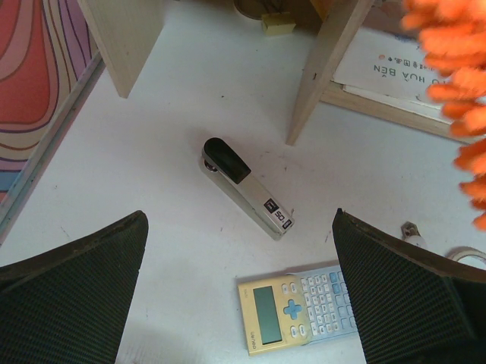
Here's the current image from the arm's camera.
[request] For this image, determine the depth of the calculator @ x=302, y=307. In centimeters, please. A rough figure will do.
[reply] approx. 34 centimetres
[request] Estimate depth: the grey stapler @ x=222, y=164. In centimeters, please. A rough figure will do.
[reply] approx. 36 centimetres
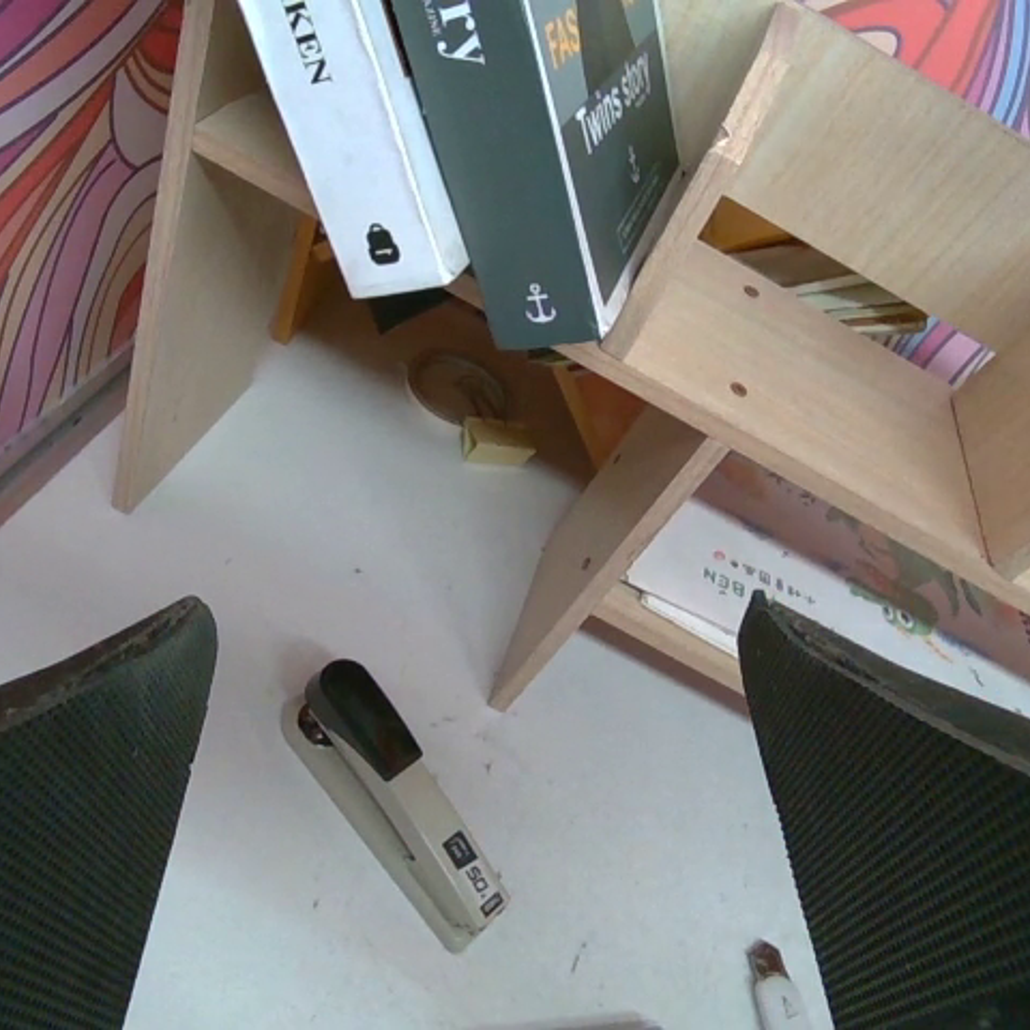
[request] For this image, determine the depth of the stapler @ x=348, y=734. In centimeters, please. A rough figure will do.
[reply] approx. 41 centimetres
